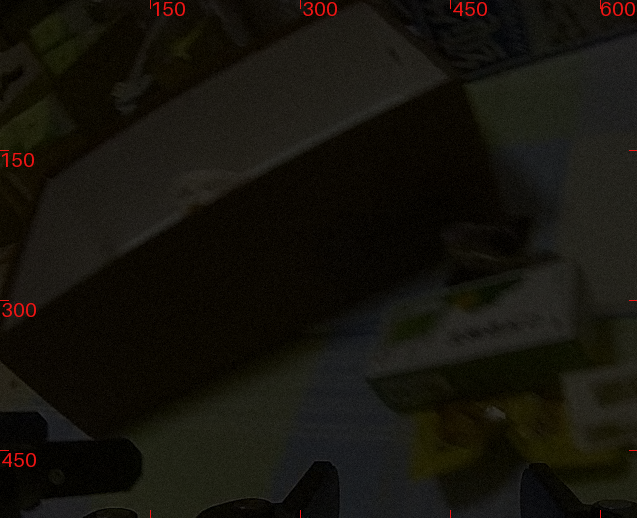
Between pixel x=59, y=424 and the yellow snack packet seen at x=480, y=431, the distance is 36.4 cm.
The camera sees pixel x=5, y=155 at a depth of 129.6 cm.
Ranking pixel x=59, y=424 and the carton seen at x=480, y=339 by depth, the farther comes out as pixel x=59, y=424.
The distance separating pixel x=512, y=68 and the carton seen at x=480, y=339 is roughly 35.2 cm.
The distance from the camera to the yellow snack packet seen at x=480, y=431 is 27.7 cm.
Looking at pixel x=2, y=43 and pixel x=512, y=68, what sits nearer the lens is pixel x=512, y=68.
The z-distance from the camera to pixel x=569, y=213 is 38.7 cm.
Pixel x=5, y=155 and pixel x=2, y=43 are 65.6 cm apart.
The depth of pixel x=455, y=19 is 51.8 cm.
